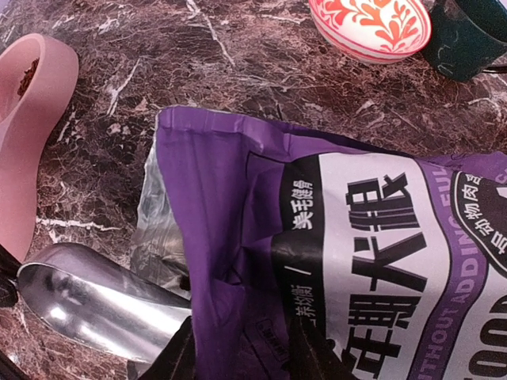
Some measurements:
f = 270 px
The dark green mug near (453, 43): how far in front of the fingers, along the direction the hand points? 16.1 cm
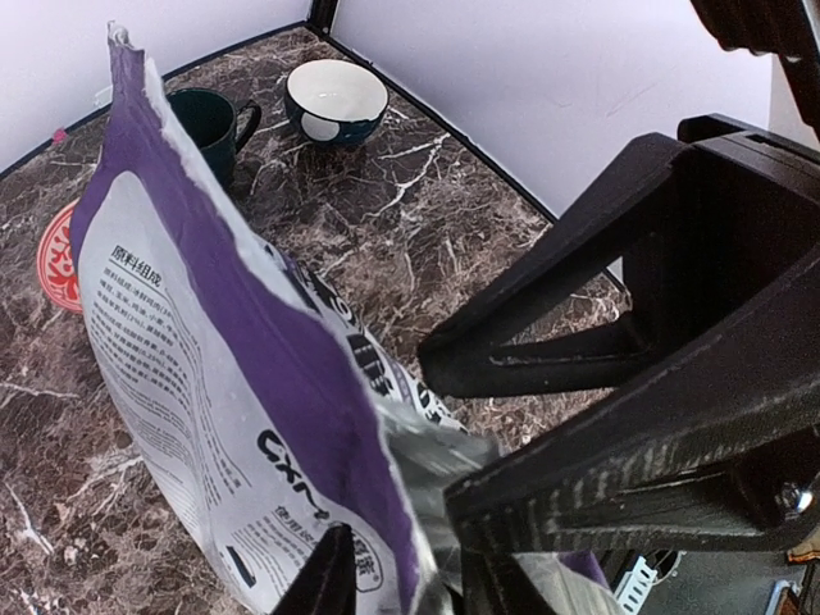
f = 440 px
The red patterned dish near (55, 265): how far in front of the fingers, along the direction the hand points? 21.5 cm
